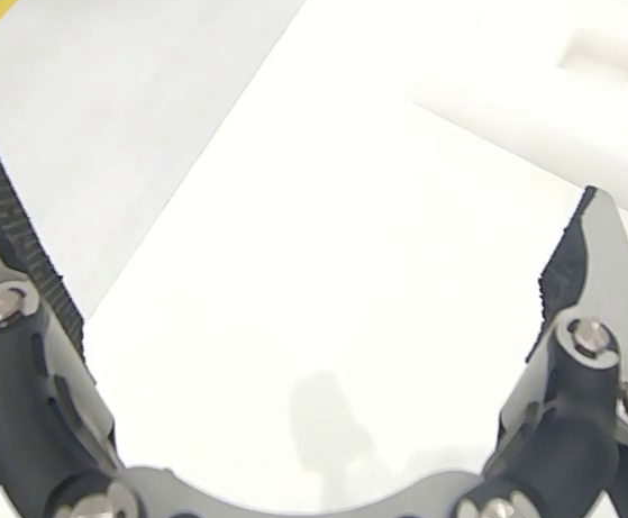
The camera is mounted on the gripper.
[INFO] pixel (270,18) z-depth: 1.25 m
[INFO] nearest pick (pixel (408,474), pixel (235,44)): pixel (408,474)
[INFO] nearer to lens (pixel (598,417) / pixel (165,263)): pixel (598,417)
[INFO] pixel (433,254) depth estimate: 0.31 m
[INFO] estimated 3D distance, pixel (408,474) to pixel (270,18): 1.21 m
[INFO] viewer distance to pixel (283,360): 0.31 m
